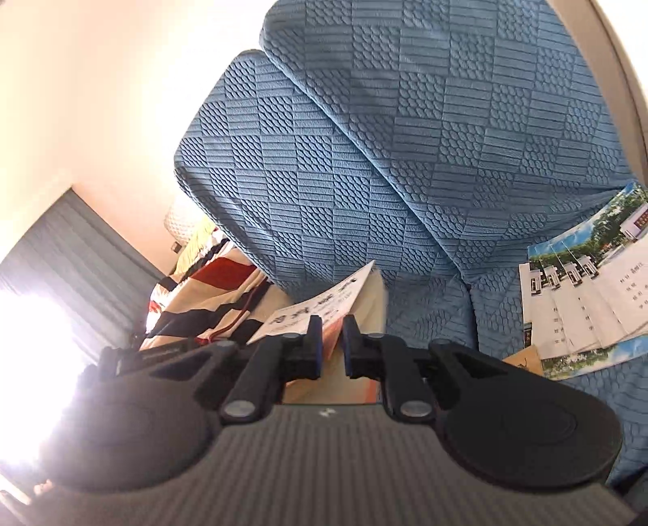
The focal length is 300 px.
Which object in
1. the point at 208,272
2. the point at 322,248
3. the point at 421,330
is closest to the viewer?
the point at 421,330

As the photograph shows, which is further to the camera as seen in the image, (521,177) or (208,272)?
(208,272)

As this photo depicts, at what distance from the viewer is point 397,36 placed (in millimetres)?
291

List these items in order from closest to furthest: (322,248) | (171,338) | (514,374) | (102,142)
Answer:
(514,374) → (322,248) → (171,338) → (102,142)

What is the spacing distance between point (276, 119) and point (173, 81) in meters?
1.66

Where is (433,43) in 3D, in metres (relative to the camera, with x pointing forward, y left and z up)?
(0.284, -0.126, 0.250)

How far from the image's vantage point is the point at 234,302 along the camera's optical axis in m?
0.69

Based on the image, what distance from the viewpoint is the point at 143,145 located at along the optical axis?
6.181 ft

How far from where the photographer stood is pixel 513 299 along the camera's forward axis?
364 millimetres

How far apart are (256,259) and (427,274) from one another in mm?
342

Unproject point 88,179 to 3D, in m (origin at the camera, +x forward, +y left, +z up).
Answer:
(2.249, 2.436, 0.711)

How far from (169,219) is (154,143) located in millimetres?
673

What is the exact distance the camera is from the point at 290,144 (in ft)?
1.45

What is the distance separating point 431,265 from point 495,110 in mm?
275

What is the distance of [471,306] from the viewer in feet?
1.42

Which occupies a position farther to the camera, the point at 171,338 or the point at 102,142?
the point at 102,142

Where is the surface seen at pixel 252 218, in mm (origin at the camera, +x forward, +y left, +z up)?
(562, 147, 61)

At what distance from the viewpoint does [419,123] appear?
0.35m

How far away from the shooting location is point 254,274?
0.73m

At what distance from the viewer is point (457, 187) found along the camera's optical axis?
378 mm

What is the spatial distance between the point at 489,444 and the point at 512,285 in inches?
16.41

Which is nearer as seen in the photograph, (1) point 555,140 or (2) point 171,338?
(1) point 555,140

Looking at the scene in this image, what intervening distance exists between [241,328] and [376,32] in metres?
0.60
